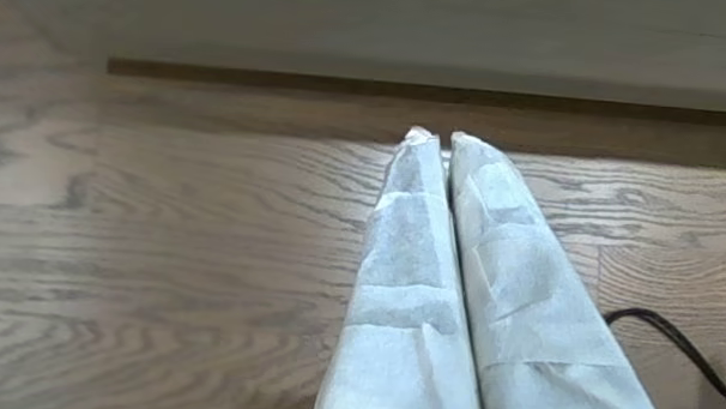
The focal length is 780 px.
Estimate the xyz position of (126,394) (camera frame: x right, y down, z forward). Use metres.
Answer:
(-0.269, 0.215, 0.890)

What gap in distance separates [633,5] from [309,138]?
456 millimetres

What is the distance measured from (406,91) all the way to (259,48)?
25.8 centimetres

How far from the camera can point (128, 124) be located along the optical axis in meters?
0.923

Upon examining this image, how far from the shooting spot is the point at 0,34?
0.915 metres

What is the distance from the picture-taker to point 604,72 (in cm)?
79.4

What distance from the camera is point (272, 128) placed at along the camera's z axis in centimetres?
94.6

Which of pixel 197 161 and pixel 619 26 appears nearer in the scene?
pixel 619 26

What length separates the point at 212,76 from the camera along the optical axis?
0.940 metres

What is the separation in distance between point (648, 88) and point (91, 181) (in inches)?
25.08

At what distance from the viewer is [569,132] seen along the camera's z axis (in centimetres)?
99.9

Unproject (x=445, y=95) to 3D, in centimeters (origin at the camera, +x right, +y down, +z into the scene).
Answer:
(10.3, -13.7, 97.7)

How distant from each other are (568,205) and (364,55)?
1.200 feet

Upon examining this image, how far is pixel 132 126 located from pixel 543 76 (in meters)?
0.475

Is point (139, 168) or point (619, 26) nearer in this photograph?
point (619, 26)

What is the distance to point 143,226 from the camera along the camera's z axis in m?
0.912

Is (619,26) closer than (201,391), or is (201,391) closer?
(619,26)

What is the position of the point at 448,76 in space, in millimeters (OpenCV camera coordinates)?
(91, -137, 834)

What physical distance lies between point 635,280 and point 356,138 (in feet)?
1.312

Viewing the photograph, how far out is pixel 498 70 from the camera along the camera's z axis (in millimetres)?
803

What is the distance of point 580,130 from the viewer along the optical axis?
1.001m
